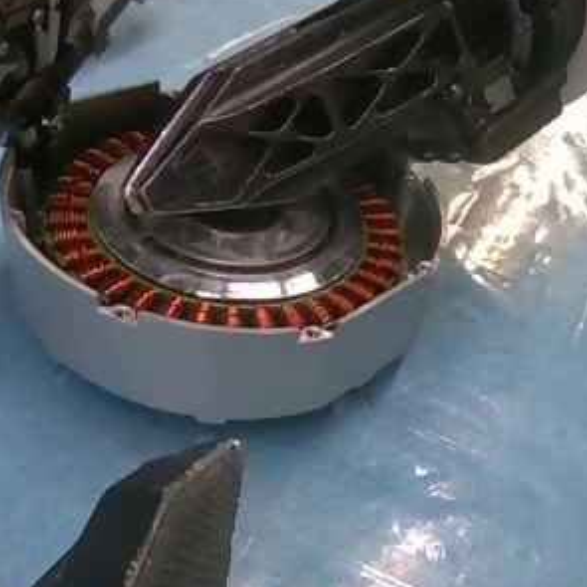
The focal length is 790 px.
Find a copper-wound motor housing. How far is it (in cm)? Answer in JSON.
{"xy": [249, 345], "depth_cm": 13.9}
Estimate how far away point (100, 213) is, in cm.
14.9
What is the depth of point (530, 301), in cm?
21.1
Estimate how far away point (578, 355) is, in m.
0.200
